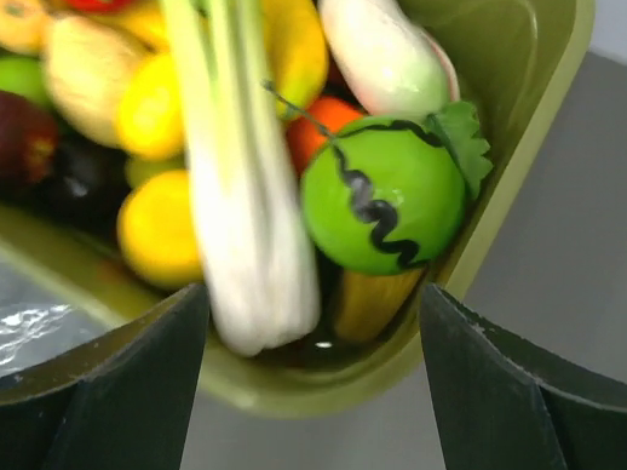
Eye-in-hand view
Comparing the spot at pixel (246, 44) with the spot at pixel (10, 303), the nearer to the camera is the spot at pixel (246, 44).
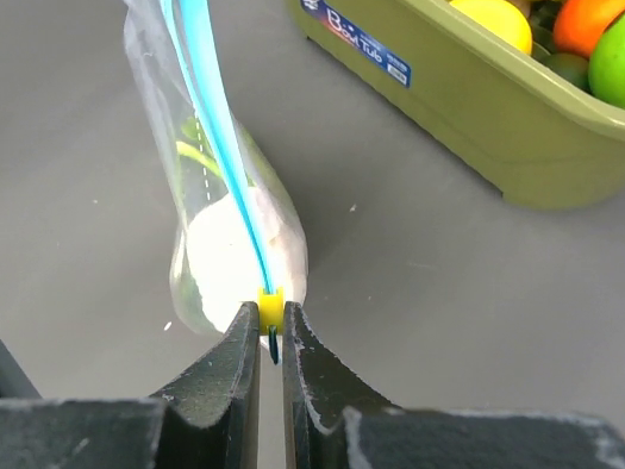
Comparing the spot at pixel (551, 225) with the spot at pixel (14, 94), the nearer to the camera is the spot at pixel (551, 225).
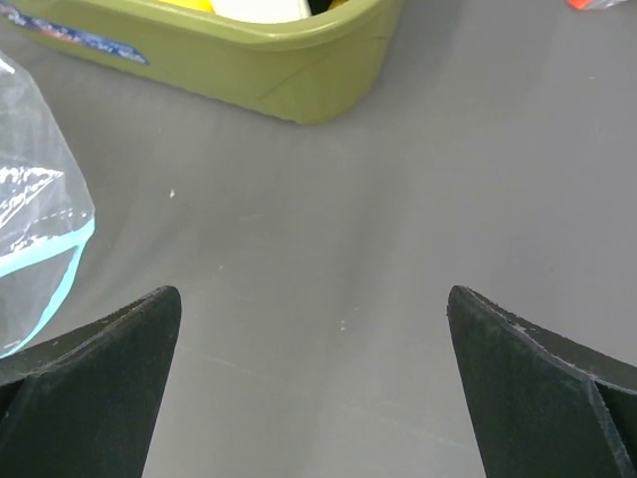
Comparing the spot at pixel (42, 438) with the spot at pixel (243, 447), the nearer to the camera is the spot at pixel (42, 438).
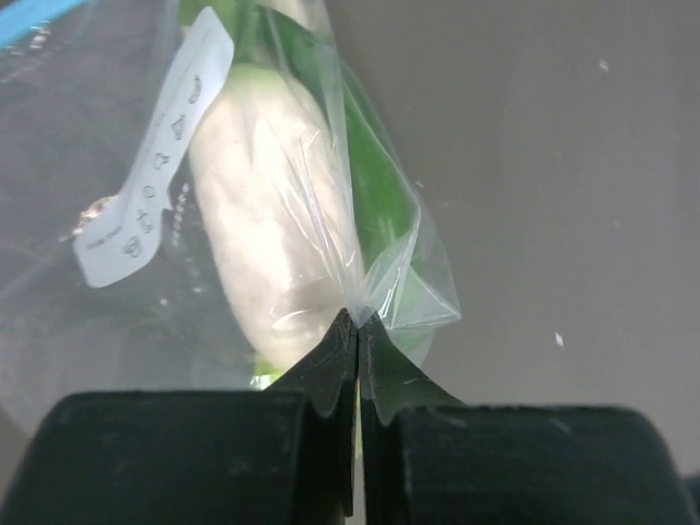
Comparing the spot at pixel (33, 154) with the spot at pixel (616, 136), the nearer to the camera is the spot at pixel (33, 154).
